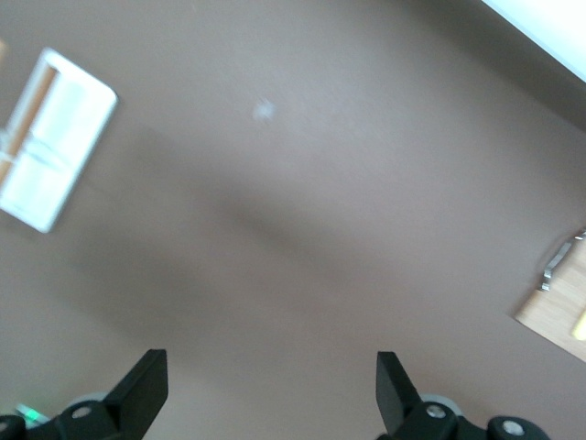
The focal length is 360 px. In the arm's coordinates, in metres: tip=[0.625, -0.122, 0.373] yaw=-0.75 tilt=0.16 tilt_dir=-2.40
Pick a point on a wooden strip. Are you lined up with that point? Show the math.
Wooden strip: pixel (15, 144)
Going straight down, the gripper lands at: (291, 201)
Gap right in the picture ≈ -0.317 m
Gap up in the picture ≈ 0.097 m
Picture right, in the arm's axes = (cos(yaw), sin(yaw)) = (cos(-0.75), sin(-0.75)) = (0.732, -0.682)
Picture up, in the arm's axes = (-sin(yaw), cos(yaw)) = (0.682, 0.732)
Move = gap right × picture right + gap up × picture up = -0.317 × (0.732, -0.682) + 0.097 × (0.682, 0.732) = (-0.166, 0.287) m
New position = tip + move = (0.625, -0.122) + (-0.166, 0.287) = (0.459, 0.165) m
Distance to move = √((-0.166)² + 0.287²) = 0.332 m
Lined up (within 0.02 m)? 0.332 ≥ 0.02, so no
